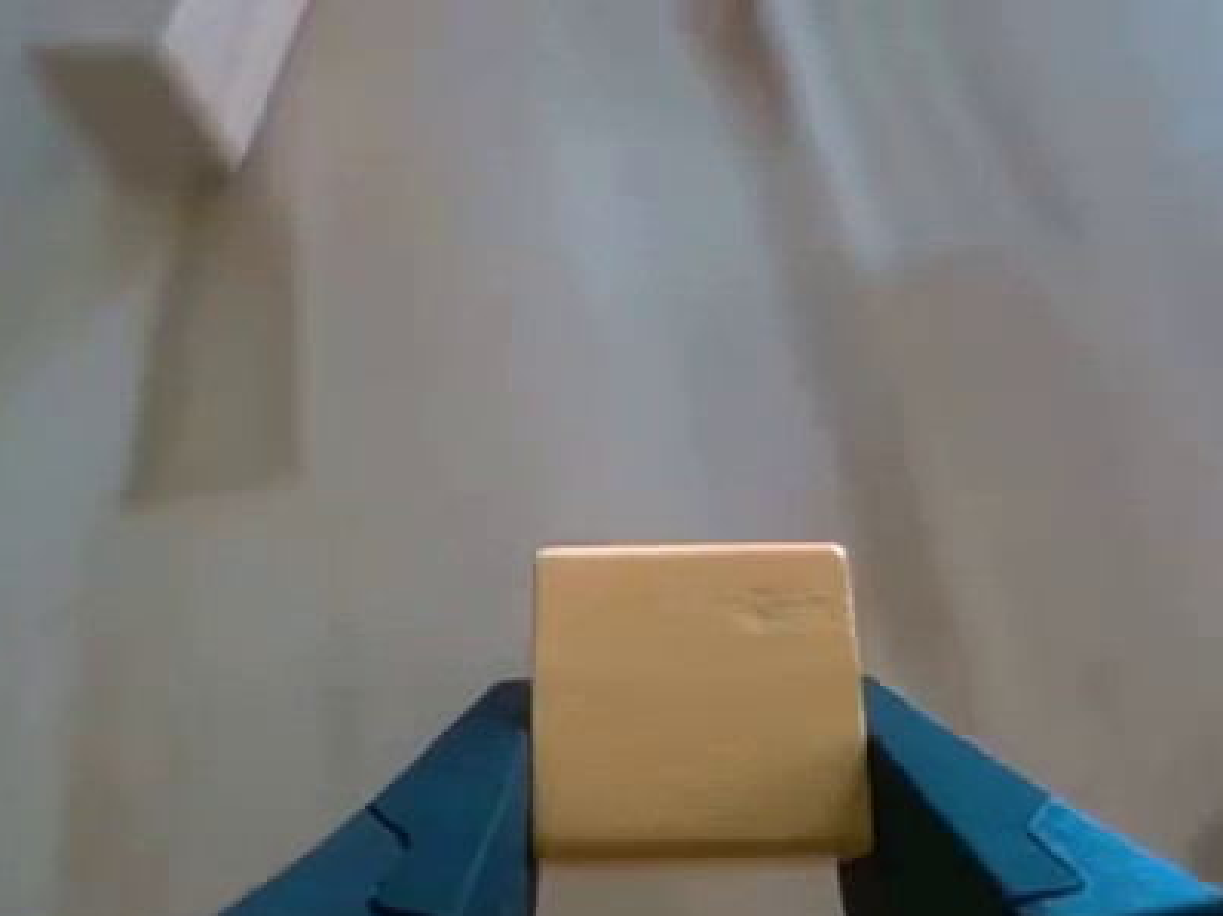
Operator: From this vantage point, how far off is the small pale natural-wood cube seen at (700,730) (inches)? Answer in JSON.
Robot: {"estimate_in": 3.5}
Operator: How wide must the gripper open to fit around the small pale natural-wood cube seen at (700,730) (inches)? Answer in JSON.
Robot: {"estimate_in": 1.2}
